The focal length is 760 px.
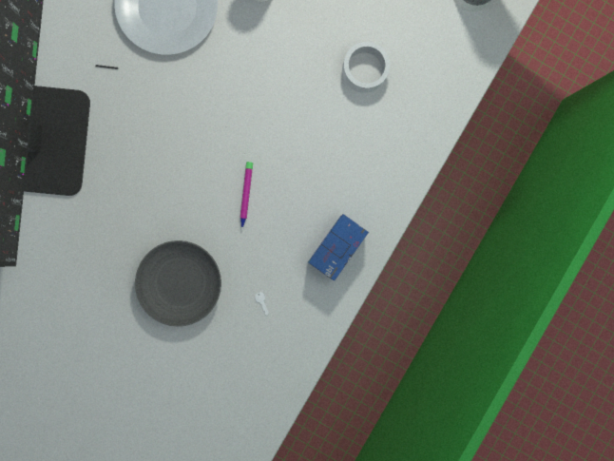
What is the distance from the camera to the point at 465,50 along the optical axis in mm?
1611

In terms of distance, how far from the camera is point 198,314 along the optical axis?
1.552 m

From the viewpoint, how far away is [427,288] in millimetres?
2208

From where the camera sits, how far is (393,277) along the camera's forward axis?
2.206 meters

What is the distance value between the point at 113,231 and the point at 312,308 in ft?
1.453

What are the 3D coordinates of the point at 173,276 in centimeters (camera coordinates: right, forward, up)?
(-27.7, 157.0, -9.5)

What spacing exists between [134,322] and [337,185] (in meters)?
0.510

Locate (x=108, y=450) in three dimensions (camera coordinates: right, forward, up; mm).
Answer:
(-409, 1557, -453)

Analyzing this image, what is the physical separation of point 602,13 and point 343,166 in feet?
3.803

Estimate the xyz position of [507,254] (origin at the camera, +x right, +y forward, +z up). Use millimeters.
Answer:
(499, 1876, -59)

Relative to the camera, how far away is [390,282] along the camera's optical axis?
220.5cm

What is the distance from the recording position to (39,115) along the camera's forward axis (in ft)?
5.145

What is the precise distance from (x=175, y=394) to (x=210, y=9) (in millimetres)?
803

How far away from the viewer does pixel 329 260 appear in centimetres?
150.7

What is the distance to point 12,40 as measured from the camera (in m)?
1.342

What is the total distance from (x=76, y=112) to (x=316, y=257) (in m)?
0.581

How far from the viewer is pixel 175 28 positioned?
62.58 inches
